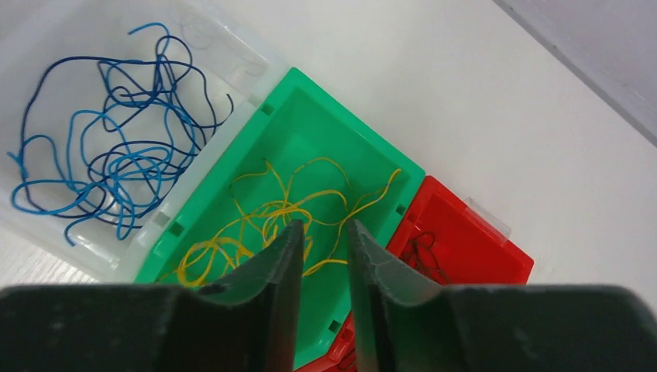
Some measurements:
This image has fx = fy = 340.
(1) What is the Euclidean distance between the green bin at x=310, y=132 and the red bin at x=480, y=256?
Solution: 17.6 cm
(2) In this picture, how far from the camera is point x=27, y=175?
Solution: 20.9 cm
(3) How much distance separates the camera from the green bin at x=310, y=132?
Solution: 26.7 cm
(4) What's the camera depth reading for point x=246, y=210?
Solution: 27.0 cm
